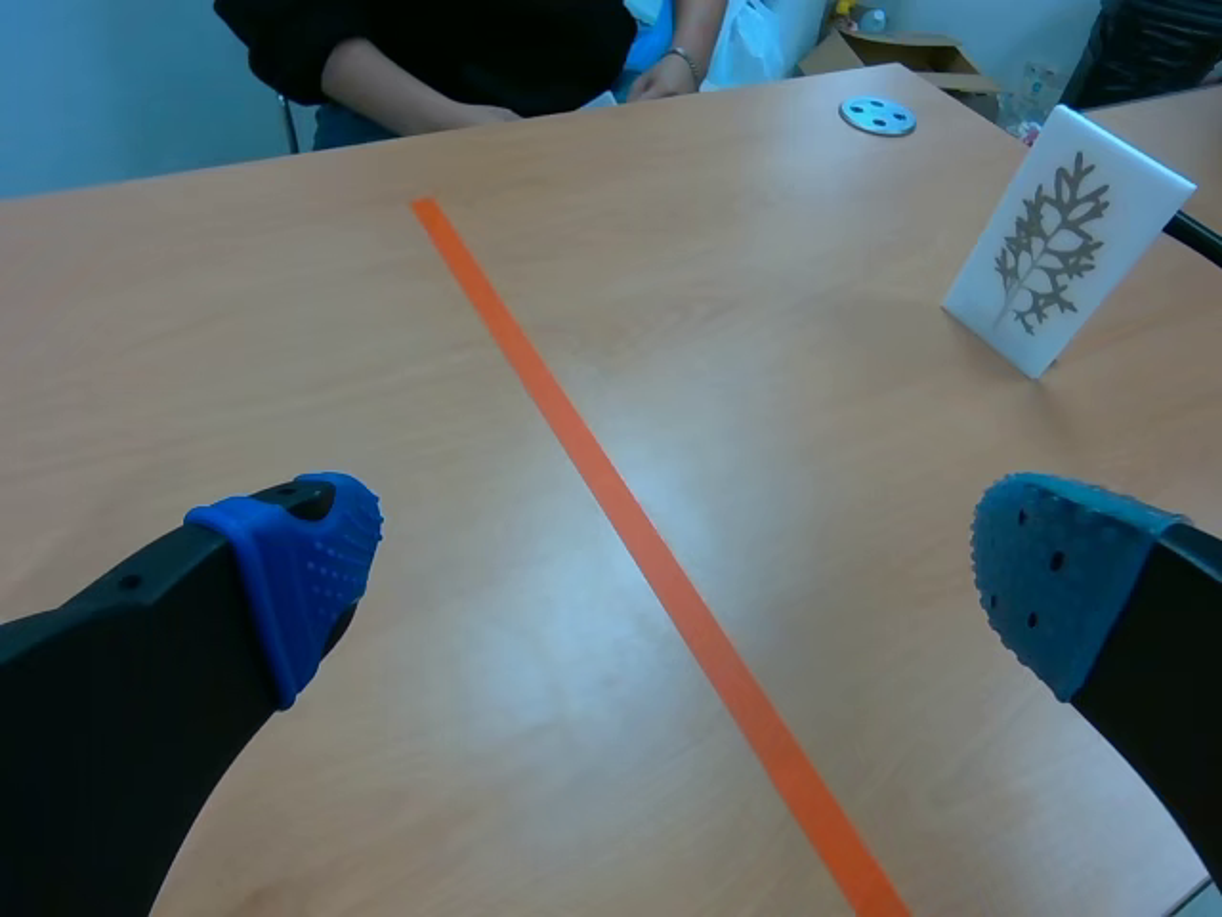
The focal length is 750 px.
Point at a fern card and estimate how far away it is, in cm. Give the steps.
Pixel: (1089, 201)
Opposite edges: (1001, 352), (1128, 143)
Size in pixels = √((1128 − 1001)² + (352 − 143)²) = 245 px
Real size ≈ 14.7 cm
Distance = focal length × real size ÷ size in pixels = 750 × 14.7 ÷ 245 = 45.0 cm
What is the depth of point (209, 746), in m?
0.082
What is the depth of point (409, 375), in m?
0.458
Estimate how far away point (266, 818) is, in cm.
29.6
